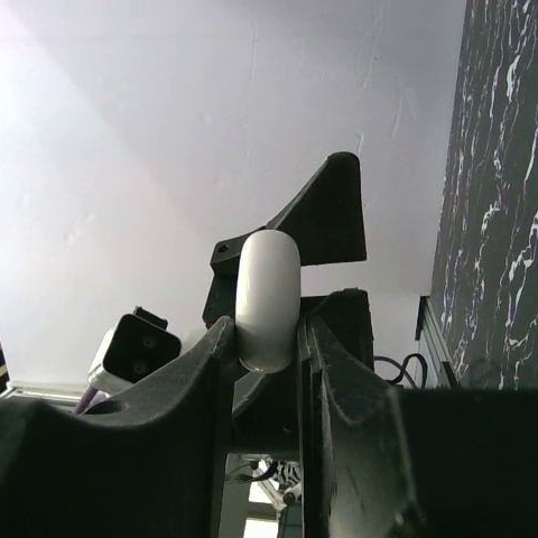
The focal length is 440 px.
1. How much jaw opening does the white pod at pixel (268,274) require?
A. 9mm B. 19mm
B. 19mm
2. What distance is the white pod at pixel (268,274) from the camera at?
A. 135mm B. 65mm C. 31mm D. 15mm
A. 135mm
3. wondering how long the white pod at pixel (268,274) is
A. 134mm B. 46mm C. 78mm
B. 46mm
